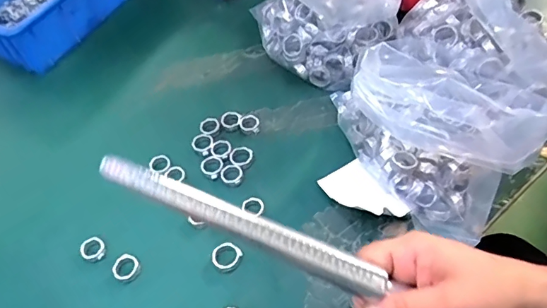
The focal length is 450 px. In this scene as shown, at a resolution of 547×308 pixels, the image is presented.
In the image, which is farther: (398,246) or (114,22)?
(114,22)

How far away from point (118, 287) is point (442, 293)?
25.7cm

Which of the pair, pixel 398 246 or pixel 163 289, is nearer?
pixel 398 246

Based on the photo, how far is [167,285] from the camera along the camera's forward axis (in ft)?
1.23

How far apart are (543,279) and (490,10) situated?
21.7 centimetres

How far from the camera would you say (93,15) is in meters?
0.57

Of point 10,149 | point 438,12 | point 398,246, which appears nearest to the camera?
point 398,246

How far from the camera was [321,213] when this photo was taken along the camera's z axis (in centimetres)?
39.8

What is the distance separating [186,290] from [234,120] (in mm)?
179

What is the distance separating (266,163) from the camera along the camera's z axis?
0.44m

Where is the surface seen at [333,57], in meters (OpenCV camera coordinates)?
(0.063, -0.101, 0.473)

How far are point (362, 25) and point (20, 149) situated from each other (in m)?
0.39

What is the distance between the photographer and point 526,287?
0.27 metres

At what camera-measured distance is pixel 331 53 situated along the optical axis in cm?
47.3

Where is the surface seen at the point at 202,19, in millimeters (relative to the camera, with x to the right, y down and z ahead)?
(-91, -173, 582)

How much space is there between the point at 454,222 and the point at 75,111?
419mm

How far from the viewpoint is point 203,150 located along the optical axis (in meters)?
0.45

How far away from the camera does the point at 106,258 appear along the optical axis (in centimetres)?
39.6

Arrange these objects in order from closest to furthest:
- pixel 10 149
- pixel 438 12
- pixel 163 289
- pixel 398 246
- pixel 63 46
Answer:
1. pixel 398 246
2. pixel 163 289
3. pixel 438 12
4. pixel 10 149
5. pixel 63 46

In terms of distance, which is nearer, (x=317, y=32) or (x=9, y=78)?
(x=317, y=32)

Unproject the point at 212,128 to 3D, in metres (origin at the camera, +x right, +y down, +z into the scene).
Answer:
(-0.063, -0.027, 0.467)

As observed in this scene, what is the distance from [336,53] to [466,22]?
0.13 meters

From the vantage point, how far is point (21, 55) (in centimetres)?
52.4
